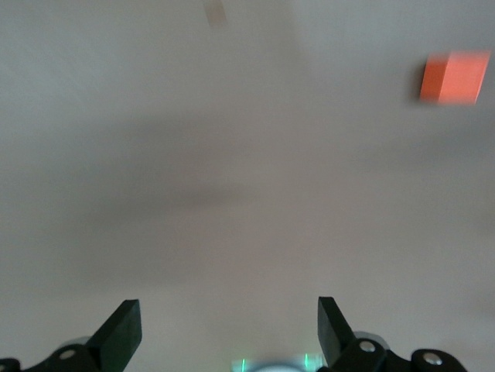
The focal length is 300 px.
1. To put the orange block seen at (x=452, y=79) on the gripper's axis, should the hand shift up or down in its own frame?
Move up.
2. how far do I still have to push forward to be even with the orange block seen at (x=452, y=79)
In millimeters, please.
Roughly 216 mm ahead of the tips.
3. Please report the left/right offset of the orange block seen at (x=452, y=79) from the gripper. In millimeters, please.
258 mm to the right, roughly.
